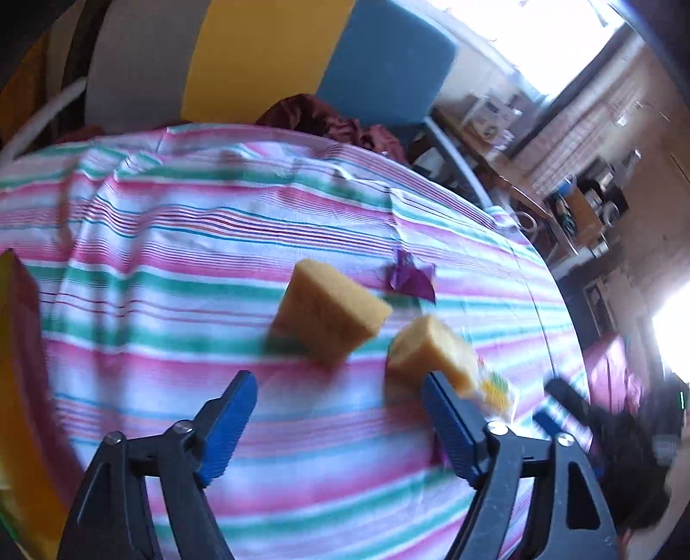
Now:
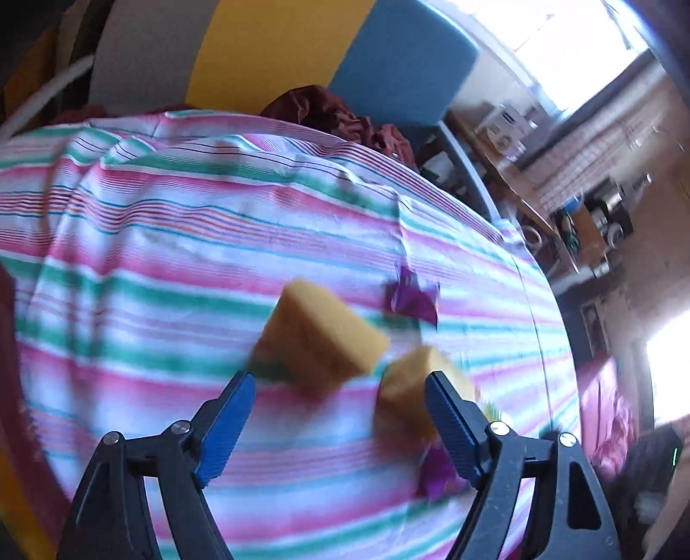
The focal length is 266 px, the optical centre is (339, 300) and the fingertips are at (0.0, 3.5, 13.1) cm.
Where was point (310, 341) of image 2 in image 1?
[322, 317]
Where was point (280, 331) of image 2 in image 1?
[293, 310]
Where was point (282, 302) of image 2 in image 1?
[295, 281]
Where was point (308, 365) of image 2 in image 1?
[320, 336]
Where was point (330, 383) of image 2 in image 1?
[341, 351]
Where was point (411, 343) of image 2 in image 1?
[413, 319]
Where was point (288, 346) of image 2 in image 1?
[302, 323]
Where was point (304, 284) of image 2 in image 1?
[313, 264]
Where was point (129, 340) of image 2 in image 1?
[155, 327]
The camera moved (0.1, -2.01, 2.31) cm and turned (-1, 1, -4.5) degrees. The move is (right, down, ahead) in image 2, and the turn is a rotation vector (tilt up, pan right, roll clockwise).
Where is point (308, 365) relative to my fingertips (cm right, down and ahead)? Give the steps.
Same point in image 1: (320, 336)
Lens distortion: small
With the camera's turn undone = (320, 336) rotated by (1, -1, 4.5) degrees = (313, 330)
Disparity in y = 330 - 365 = -35 px
Pixels from centre = 330 - 300 = 30 px
Depth = (focal length · move down - pixels from centre · move ahead) / disparity = (266 · (-2.01) - 30 · 2.31) / (-35) = (-534.66 - 69.3) / (-35) = -603.96 / (-35) = 17.3 cm
Right of the camera = (x - centre x) · depth / focal length = (308 - 339) · 17.3 / 266 = -2.0 cm
Down from the camera = (y - centre y) · depth / focal length = (365 - 300) · 17.3 / 266 = 4.2 cm
From the fingertips = (right, down, depth) - fingertips = (-2.0, 4.2, 17.3) - (0.0, 3.5, 13.1) = (-2.0, 0.7, 4.2) cm
If I closed now, would that point be between the fingertips? no
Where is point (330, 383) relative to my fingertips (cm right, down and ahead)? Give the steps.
Same point in image 1: (341, 351)
Lens distortion: small
With the camera's turn undone = (341, 351) rotated by (1, -1, 4.5) degrees = (333, 346)
Disparity in y = 346 - 383 = -37 px
Pixels from centre = 346 - 300 = 46 px
Depth = (focal length · move down - pixels from centre · move ahead) / disparity = (266 · (-2.01) - 46 · 2.31) / (-37) = (-534.66 - 106.26) / (-37) = -640.92 / (-37) = 17.3 cm
Right of the camera ≈ -0.5 cm
Down from the camera ≈ 5.6 cm
From the fingertips = (right, down, depth) - fingertips = (-0.5, 5.6, 17.3) - (0.0, 3.5, 13.1) = (-0.5, 2.1, 4.2) cm
If I closed now, would that point be between the fingertips? no
